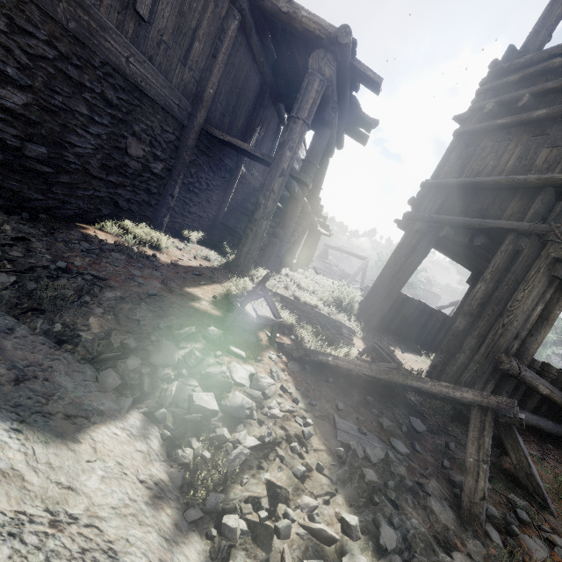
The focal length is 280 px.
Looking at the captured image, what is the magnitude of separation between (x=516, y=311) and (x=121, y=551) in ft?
17.2

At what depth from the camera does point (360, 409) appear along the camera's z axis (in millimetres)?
2762

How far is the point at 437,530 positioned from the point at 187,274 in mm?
3975

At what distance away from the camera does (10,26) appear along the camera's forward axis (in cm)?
279

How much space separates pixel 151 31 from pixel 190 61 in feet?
3.46

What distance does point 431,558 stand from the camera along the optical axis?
63.7 inches

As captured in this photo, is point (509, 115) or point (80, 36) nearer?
point (80, 36)

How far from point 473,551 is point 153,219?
6504mm

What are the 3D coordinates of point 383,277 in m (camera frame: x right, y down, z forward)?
(2.62, -0.10, 7.18)

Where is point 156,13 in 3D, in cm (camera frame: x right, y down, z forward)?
(-184, -397, 417)

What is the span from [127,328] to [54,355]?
1.89 ft

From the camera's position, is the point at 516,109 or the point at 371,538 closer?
the point at 371,538

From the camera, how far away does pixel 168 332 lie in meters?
2.65

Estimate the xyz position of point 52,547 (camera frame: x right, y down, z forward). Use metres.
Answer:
(-0.86, 1.00, 1.06)

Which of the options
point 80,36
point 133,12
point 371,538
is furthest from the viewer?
point 133,12

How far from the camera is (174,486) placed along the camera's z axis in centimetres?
155

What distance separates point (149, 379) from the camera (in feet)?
6.73

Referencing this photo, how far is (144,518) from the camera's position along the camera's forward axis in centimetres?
130

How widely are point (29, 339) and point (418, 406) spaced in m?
4.01

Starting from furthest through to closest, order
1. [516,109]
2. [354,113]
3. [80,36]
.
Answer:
[354,113] > [516,109] > [80,36]

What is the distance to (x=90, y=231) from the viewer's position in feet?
13.9

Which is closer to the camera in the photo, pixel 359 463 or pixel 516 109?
pixel 359 463

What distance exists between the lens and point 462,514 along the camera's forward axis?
1.98 meters
